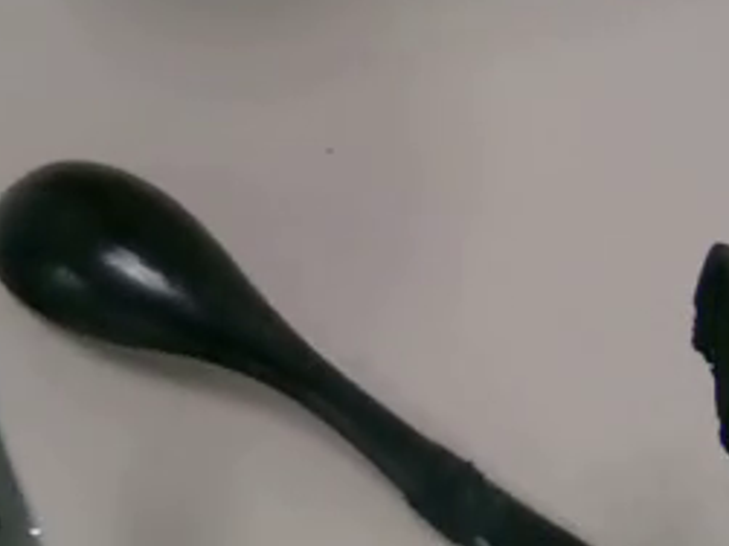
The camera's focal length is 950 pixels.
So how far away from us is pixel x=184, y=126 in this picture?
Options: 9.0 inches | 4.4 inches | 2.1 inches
9.0 inches

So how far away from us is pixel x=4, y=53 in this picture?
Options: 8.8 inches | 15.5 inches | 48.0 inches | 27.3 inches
8.8 inches

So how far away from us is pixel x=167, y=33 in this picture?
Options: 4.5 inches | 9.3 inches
9.3 inches

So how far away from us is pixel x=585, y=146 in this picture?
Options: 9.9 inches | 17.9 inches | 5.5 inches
9.9 inches

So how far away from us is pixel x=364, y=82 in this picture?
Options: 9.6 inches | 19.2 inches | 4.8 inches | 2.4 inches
9.6 inches

